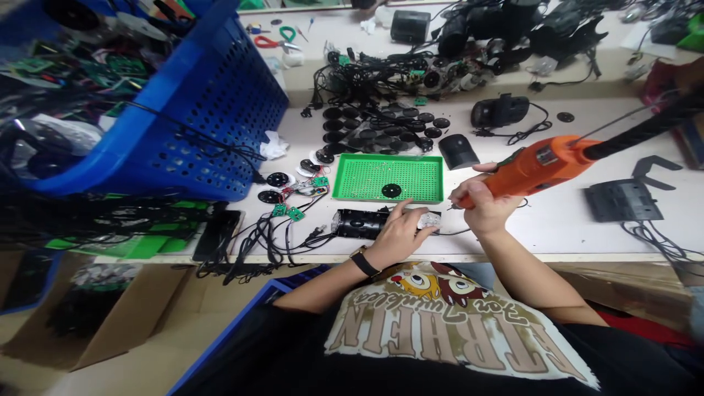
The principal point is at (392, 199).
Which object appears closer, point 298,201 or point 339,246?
point 339,246

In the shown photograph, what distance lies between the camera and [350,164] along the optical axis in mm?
444

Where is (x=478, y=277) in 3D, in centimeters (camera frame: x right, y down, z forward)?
(21.8, 26.1, 44.9)

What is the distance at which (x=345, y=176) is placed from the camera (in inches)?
17.06

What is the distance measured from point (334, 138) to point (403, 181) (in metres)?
0.248

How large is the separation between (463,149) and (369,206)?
28.6 cm

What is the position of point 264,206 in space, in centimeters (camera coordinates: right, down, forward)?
(-31.3, 2.3, 43.1)

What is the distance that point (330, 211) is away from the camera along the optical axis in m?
0.415

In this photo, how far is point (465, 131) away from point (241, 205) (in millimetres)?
624

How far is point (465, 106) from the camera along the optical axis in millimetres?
503

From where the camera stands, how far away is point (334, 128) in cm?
48.8

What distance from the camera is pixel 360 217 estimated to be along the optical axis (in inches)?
15.57

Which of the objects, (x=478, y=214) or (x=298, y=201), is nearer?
(x=478, y=214)

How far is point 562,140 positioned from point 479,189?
0.271ft

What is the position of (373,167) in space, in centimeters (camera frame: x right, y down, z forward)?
(-4.8, -10.6, 44.0)

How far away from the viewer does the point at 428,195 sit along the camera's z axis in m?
0.410

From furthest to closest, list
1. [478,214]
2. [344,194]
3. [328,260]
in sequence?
1. [344,194]
2. [328,260]
3. [478,214]

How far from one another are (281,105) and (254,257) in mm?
523

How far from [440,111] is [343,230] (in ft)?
1.630

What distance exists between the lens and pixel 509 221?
40.4 centimetres

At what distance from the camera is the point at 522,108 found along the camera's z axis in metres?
0.421

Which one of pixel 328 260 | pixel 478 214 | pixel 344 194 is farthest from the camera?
pixel 344 194
